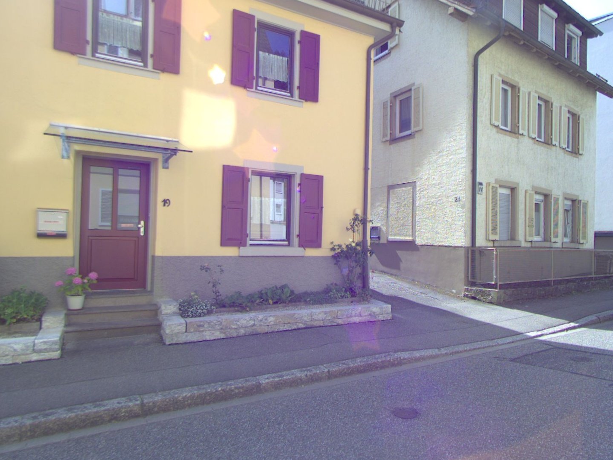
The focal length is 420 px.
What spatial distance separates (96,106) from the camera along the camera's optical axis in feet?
21.6

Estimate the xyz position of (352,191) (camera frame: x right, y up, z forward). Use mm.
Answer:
(967, 770, 8778)

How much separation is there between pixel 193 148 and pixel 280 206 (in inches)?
80.1

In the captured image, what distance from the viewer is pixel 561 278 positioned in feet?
38.1

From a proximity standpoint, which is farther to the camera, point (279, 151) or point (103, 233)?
point (279, 151)

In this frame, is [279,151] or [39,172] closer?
[39,172]

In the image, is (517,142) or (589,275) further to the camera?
(589,275)

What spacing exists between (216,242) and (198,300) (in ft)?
3.41

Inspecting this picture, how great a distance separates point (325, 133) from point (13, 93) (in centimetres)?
508

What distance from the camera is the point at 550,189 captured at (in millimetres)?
13138

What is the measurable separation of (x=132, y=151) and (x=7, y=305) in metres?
2.68

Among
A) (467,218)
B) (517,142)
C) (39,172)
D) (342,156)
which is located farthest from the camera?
(517,142)

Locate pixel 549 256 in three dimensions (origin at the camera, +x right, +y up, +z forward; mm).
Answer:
(6569, -672, 11095)

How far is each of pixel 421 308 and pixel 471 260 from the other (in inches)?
102

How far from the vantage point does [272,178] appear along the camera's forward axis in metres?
8.65

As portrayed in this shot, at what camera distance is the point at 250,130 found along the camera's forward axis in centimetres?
770

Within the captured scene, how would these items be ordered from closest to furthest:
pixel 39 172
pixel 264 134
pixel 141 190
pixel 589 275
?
pixel 39 172 < pixel 141 190 < pixel 264 134 < pixel 589 275

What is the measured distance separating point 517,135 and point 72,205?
37.1 ft

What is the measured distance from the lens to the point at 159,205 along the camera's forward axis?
700cm

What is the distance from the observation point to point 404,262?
1215cm

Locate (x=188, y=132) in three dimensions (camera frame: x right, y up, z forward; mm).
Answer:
(-1996, 1585, 7209)

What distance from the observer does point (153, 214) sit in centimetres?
707

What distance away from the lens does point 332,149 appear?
8.55 m
